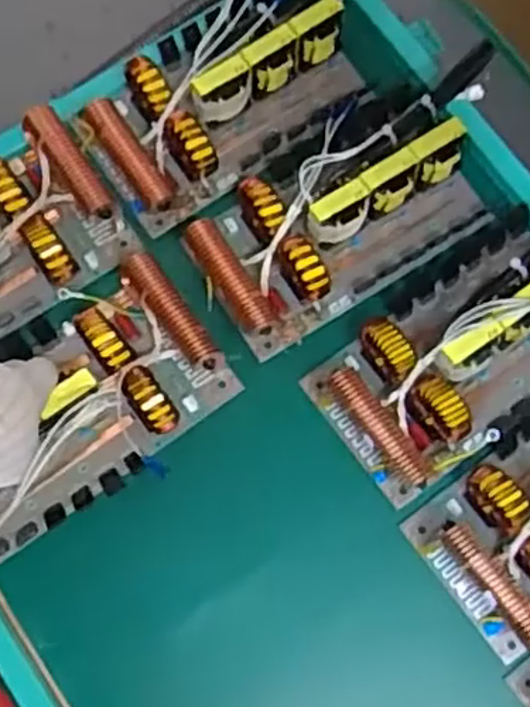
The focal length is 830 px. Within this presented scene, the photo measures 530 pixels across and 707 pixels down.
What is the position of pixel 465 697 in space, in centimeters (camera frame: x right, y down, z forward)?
(14.8, 25.4, 59.7)

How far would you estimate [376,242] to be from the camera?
682 mm

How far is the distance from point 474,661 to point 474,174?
1.263 ft

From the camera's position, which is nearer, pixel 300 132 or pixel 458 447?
pixel 458 447

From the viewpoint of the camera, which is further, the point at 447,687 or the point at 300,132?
the point at 300,132

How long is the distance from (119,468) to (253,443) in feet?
0.34

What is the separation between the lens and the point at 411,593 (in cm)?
61.3

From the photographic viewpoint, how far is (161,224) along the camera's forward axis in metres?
0.69

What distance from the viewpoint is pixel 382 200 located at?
654 millimetres

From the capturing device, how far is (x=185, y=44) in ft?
2.33

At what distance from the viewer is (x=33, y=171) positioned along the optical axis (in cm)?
68.3

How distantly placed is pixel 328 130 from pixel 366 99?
0.181ft

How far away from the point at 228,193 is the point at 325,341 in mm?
150

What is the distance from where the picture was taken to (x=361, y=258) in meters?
0.68

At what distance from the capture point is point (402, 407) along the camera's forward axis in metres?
0.62

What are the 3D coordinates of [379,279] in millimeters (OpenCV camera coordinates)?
(91, -58, 661)

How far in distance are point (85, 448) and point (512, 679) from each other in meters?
0.36

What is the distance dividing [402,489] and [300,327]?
15.1 centimetres

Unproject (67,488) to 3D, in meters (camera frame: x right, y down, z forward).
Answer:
(-0.148, 0.101, 0.621)

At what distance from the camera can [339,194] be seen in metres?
0.63

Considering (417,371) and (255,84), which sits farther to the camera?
(255,84)
